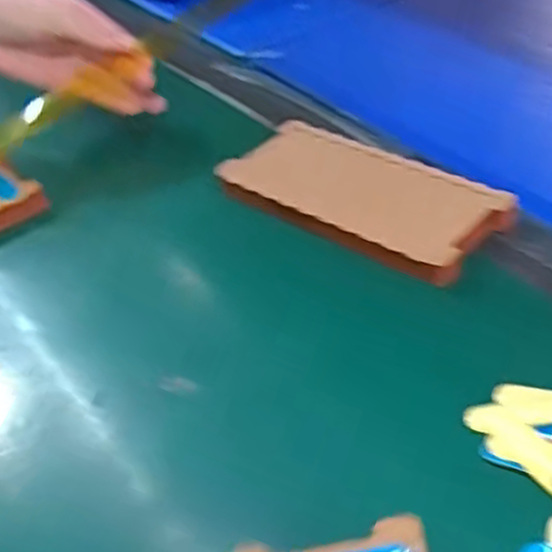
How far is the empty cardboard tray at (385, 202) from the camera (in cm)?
44.4
